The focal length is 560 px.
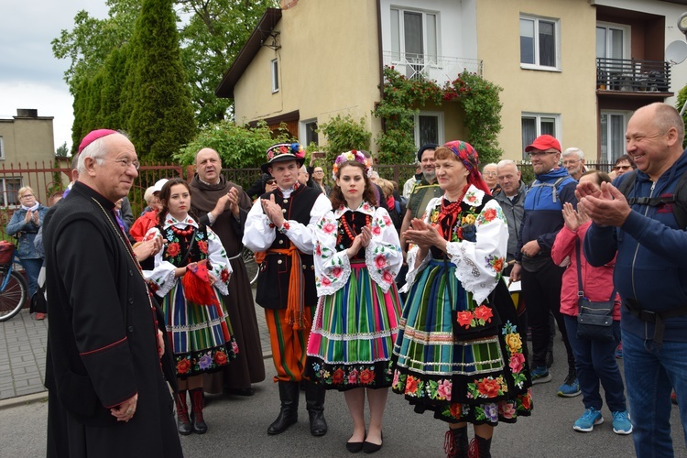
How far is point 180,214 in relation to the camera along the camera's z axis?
4383mm

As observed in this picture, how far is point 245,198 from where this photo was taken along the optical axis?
5.36 m

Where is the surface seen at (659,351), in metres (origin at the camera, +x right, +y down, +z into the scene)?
(1.56, 0.60, 2.75)

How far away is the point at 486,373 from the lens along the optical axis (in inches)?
126

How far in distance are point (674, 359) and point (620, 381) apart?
5.10 ft

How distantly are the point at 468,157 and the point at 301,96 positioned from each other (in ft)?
47.6

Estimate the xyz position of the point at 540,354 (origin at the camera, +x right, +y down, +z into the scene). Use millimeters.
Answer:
(1918, 1224, 5398)

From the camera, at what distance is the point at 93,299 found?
2287 mm

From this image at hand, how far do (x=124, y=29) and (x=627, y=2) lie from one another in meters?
22.5

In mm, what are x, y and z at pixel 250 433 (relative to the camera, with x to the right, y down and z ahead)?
(-731, 1609, 4367)

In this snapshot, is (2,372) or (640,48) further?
(640,48)

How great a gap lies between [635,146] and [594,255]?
2.06 feet

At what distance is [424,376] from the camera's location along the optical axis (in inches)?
128

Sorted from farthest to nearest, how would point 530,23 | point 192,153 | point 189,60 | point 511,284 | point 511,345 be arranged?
1. point 189,60
2. point 530,23
3. point 192,153
4. point 511,284
5. point 511,345

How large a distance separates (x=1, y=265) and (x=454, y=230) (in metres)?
7.88

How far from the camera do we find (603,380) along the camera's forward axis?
409 cm

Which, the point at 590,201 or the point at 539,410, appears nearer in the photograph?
the point at 590,201

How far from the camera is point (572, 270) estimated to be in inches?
177

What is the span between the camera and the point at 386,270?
13.2 feet

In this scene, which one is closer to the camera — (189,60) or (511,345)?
(511,345)

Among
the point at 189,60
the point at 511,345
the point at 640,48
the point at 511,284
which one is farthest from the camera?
the point at 189,60

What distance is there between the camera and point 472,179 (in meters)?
3.56

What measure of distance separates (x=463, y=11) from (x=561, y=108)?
14.3 ft
